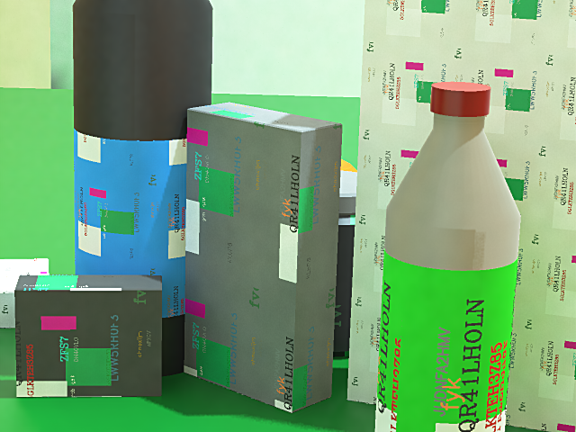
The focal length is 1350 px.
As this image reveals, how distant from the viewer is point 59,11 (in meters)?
3.845

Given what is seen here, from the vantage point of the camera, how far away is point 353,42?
3951 millimetres

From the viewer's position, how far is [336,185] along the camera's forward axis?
808 mm

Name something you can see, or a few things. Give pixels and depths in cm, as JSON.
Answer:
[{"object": "bottle", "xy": [448, 278], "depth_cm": 67.4}]

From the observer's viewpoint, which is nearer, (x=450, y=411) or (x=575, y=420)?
(x=450, y=411)

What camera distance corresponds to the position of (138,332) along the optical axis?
2.711 ft

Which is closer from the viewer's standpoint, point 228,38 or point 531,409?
point 531,409

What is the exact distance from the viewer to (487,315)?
0.683 m

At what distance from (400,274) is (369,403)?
0.569 feet

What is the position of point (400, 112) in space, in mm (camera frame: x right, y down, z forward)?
(65, -60, 788)

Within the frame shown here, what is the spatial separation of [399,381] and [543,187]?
0.499ft

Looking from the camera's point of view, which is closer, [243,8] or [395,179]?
[395,179]

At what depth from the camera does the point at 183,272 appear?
0.862 m

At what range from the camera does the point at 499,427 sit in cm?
71.0

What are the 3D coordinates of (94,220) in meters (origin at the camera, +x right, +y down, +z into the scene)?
(-0.122, 0.003, 0.851)

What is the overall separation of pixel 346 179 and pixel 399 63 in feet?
0.524

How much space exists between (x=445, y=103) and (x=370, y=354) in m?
0.211

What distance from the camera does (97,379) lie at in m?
0.832
